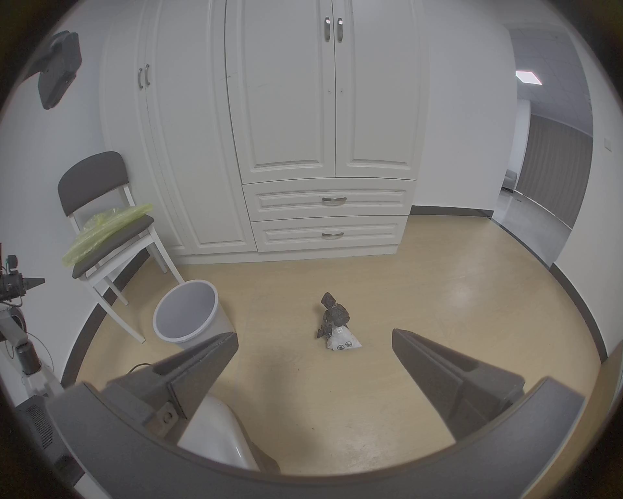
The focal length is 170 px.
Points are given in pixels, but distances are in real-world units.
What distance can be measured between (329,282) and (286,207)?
0.41 m

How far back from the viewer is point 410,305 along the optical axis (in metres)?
0.66

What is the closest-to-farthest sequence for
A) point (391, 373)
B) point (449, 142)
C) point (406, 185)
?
point (391, 373)
point (406, 185)
point (449, 142)

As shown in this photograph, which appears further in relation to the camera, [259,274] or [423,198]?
[423,198]

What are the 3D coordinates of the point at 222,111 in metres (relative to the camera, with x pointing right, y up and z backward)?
(-0.337, 0.524, -0.474)

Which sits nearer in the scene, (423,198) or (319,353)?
(319,353)

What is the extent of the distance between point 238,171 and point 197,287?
1.582 feet

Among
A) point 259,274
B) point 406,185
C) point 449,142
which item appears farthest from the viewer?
point 449,142

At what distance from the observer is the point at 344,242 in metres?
0.87

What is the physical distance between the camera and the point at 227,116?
1.609ft

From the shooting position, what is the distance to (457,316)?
57.7cm

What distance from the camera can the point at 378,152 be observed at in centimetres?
60.5

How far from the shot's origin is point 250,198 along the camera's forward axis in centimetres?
70.1

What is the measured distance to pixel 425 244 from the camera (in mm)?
1025

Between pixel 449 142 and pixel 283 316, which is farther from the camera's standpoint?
pixel 449 142

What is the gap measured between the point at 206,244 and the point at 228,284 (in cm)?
26.4

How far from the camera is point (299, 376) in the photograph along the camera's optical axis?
468 mm

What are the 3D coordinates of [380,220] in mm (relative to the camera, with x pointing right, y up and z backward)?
(348, 148, -799)

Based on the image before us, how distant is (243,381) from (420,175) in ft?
5.82

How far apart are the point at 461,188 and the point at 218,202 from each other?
2056 mm

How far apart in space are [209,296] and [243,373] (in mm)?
290

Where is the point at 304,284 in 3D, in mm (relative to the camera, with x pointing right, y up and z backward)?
(-30, -166, -801)

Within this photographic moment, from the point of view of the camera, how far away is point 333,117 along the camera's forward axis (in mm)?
524
